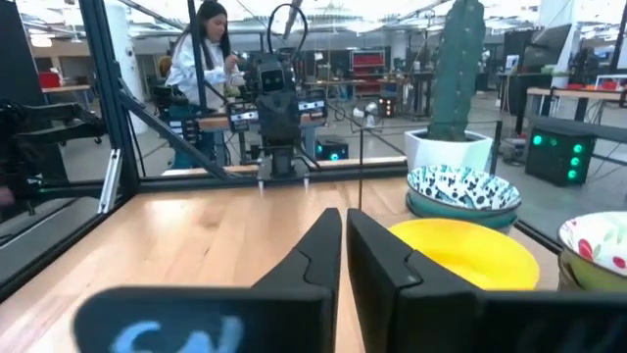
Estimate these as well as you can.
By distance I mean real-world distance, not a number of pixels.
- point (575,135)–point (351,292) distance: 314.6 cm.
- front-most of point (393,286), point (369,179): Point (393,286).
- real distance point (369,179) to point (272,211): 28.8 cm.
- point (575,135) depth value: 265.4 cm.
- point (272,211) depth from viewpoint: 67.7 cm.
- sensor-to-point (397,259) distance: 7.1 cm.
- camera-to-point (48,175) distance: 89.0 cm.
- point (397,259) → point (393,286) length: 0.8 cm.
